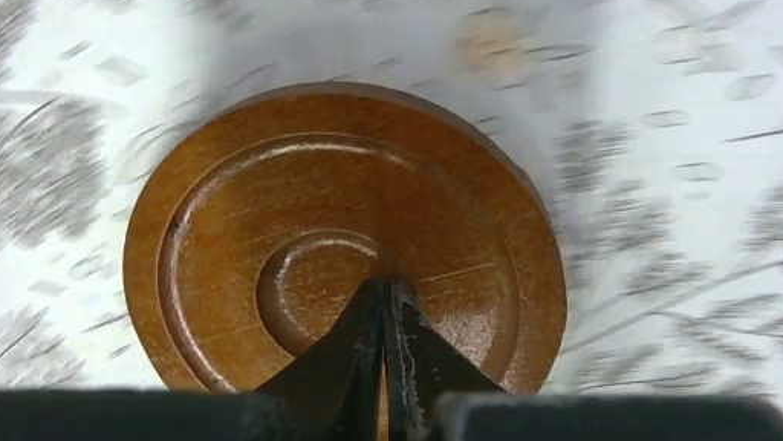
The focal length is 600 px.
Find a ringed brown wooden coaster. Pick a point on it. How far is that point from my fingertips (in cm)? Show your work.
Where the fingertips would meet: at (384, 293), depth ≈ 14.9 cm
Ringed brown wooden coaster: at (312, 189), depth ≈ 14.2 cm
Ahead = object depth - fingertip depth = 14.2 - 14.9 = -0.7 cm
Right of the fingertips ≈ -1.7 cm
Down from the fingertips ≈ -2.5 cm
Straight-line distance = √(ahead² + right² + down²) = √((-0.7)² + (-1.7)² + (-2.5)²) = 3.1 cm
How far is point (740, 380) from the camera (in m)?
0.157
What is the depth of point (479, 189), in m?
0.137
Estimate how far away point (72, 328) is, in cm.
17.2
